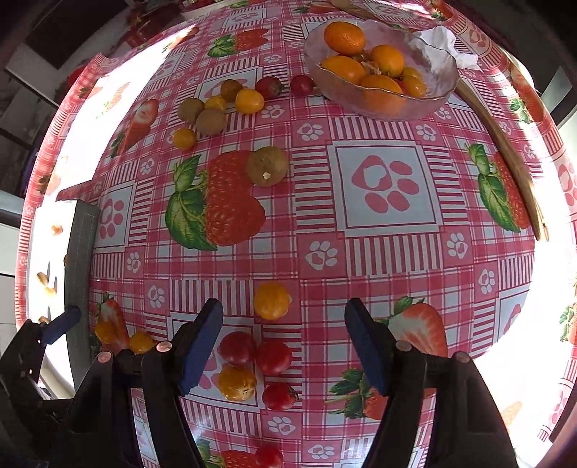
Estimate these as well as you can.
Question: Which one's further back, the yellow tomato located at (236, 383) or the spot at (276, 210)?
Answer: That's the spot at (276, 210).

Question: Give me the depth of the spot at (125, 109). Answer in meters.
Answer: I'd estimate 0.217 m.

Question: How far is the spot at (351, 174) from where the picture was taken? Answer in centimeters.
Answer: The depth is 14.1 cm.

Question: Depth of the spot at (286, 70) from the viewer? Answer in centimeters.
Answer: It's about 17.1 cm away.

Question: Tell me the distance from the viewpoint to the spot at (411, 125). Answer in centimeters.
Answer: 13.9 cm or so.

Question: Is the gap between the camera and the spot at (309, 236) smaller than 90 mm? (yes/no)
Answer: no

